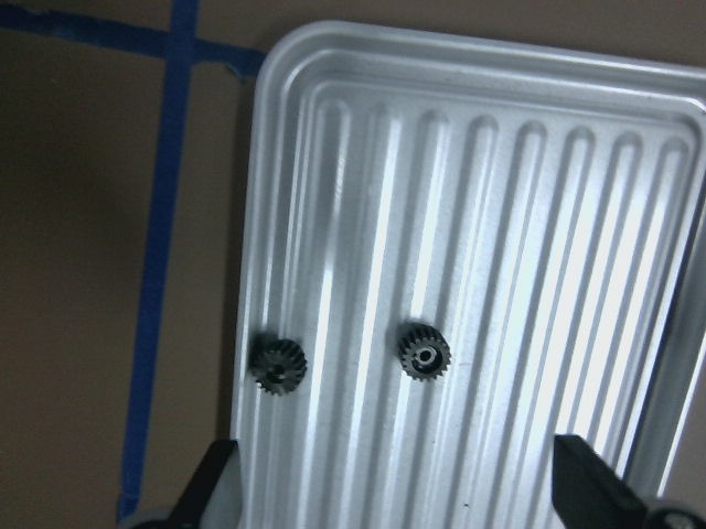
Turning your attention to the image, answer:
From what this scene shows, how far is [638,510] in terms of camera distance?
0.11 meters

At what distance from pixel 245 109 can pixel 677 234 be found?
18.8 centimetres

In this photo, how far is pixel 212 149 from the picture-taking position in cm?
20.5

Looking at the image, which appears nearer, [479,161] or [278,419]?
[479,161]

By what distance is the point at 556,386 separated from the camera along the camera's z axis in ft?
0.77

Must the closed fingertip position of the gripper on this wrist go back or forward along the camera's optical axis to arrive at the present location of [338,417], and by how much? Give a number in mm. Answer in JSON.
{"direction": "forward", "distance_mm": 73}

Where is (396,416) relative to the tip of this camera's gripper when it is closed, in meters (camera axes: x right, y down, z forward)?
(0.007, 0.012, 0.074)

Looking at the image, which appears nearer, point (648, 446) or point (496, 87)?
point (496, 87)

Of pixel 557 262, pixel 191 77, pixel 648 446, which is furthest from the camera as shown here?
pixel 648 446

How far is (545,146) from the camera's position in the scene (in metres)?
0.21

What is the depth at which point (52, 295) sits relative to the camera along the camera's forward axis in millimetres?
217

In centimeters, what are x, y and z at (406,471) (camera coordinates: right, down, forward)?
(2.4, 9.7, 24.1)

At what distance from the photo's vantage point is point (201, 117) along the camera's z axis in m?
0.20

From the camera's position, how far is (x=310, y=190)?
0.21m

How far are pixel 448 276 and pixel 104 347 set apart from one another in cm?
15.2

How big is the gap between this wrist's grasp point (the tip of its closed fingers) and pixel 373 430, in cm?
7.7

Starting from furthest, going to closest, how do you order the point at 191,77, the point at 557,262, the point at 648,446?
the point at 648,446 > the point at 557,262 > the point at 191,77

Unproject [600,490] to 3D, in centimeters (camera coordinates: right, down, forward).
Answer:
(5.6, 5.1, 11.6)

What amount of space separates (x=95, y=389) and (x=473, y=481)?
17.9cm

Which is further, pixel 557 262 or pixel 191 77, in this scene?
pixel 557 262

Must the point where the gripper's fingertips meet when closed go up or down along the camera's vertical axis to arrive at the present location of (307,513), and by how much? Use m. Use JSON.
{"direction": "down", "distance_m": 0.060}

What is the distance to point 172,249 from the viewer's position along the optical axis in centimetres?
21.4

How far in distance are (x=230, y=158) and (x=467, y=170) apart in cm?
9.6

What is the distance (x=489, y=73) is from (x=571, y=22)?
3.8 centimetres

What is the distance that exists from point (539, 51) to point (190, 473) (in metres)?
0.24

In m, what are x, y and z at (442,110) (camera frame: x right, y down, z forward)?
(0.035, -0.061, 0.203)

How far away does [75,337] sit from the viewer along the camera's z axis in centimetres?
22.1
